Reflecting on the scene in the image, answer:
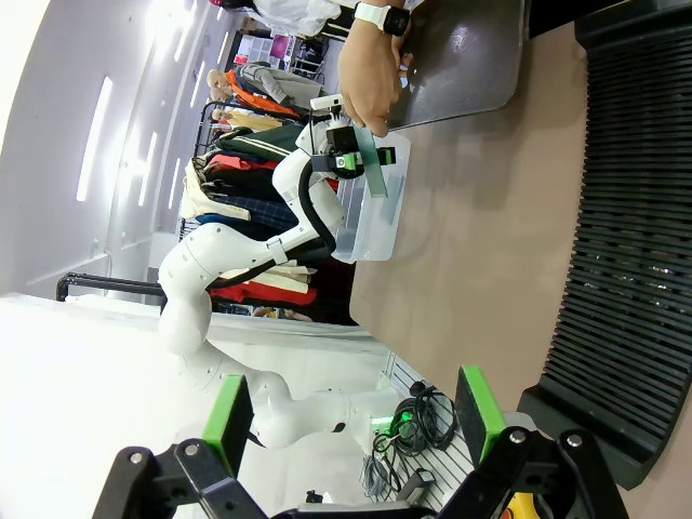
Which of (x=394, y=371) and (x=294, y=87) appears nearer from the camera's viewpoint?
(x=394, y=371)

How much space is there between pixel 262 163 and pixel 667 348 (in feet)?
5.386

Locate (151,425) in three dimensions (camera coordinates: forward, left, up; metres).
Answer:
(1.126, 0.653, -0.530)

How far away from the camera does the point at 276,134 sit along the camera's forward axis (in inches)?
68.66

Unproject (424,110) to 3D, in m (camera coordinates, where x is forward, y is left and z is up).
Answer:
(0.609, -0.129, 0.261)

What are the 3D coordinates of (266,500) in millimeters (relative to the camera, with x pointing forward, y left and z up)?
(1193, 283, -821)

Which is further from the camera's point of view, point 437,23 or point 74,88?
point 74,88

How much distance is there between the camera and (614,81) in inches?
13.01

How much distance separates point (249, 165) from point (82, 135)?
139.7 centimetres

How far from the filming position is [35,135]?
60.97 inches

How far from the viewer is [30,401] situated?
3.323ft

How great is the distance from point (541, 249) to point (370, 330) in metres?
0.569

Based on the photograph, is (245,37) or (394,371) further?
(245,37)

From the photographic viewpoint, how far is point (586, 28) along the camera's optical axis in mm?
335

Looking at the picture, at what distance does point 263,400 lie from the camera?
84.6 centimetres

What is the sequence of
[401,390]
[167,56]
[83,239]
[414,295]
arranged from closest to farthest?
[414,295], [401,390], [83,239], [167,56]

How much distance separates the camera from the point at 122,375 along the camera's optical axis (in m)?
1.116

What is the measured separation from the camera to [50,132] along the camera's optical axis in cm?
168.3

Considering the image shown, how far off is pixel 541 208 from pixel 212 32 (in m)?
4.684

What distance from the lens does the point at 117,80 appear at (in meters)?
2.256

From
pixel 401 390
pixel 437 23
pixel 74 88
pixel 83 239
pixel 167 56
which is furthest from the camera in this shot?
pixel 167 56

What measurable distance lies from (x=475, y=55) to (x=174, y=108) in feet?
12.139

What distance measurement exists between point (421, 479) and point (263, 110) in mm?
2340
